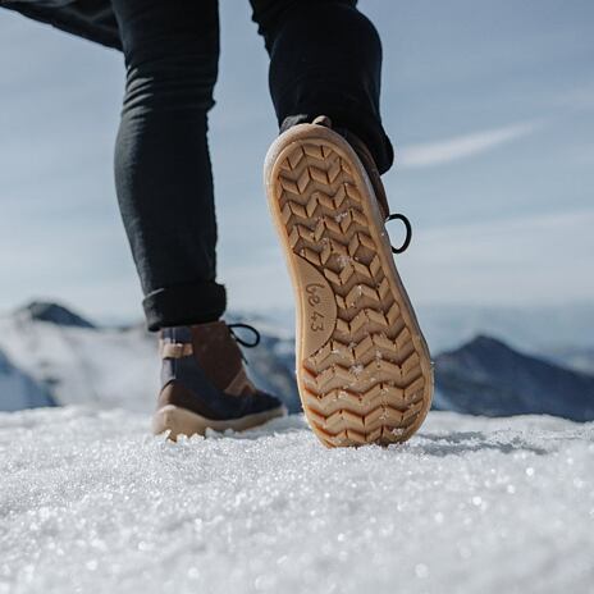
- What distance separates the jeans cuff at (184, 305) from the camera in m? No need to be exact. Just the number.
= 1.9
